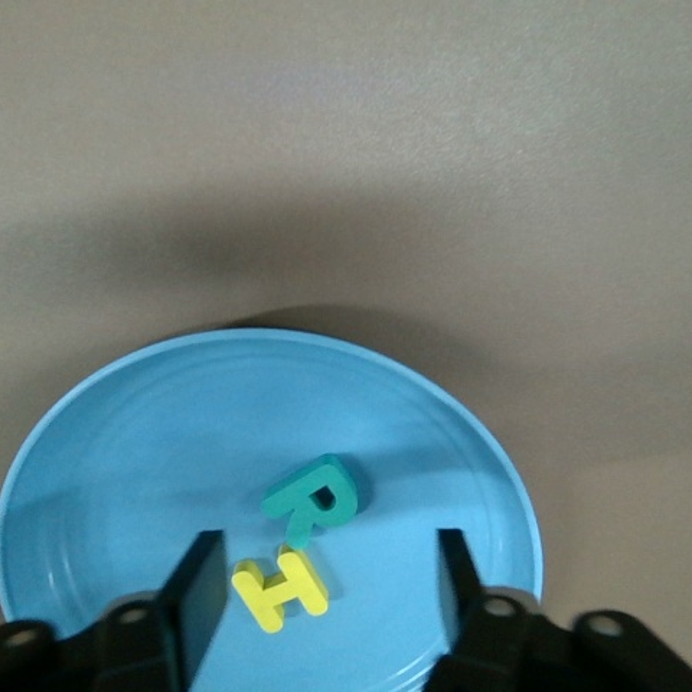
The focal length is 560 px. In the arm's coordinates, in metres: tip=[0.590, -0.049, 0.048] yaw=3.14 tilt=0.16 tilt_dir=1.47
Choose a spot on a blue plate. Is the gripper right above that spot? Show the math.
Blue plate: pixel (167, 446)
Going straight down, the gripper lands at: (338, 483)
Gap right in the image ≈ -0.063 m
Gap up in the image ≈ 0.013 m
Image right, in the arm's axes = (cos(yaw), sin(yaw)) = (cos(3.14), sin(3.14)) = (-1.000, 0.002)
Image up, in the arm's axes = (-sin(yaw), cos(yaw)) = (-0.002, -1.000)
Move = gap right × image right + gap up × image up = -0.063 × (-1.000, 0.002) + 0.013 × (-0.002, -1.000) = (0.063, -0.013) m
New position = tip + move = (0.590, -0.049) + (0.063, -0.013) = (0.653, -0.062) m
Distance to move = √(0.063² + (-0.013)²) = 0.064 m
Lined up (within 0.02 m)? 0.064 ≥ 0.02, so no
